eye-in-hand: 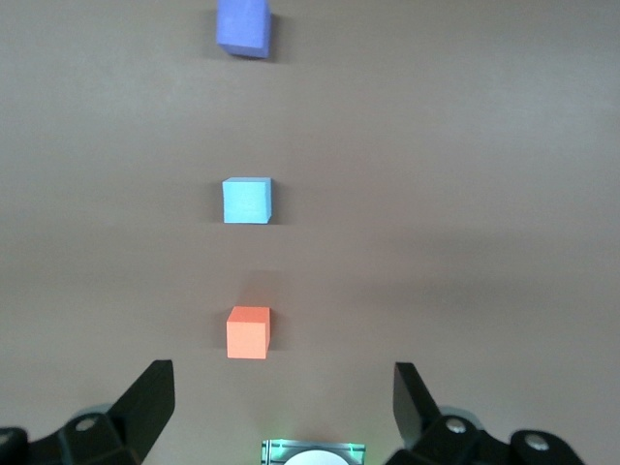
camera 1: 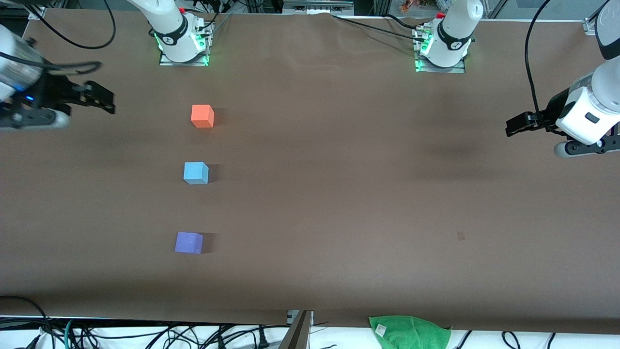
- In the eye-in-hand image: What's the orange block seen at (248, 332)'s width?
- 2.7 inches
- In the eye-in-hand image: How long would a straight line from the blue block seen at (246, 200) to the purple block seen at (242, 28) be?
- 8.7 inches
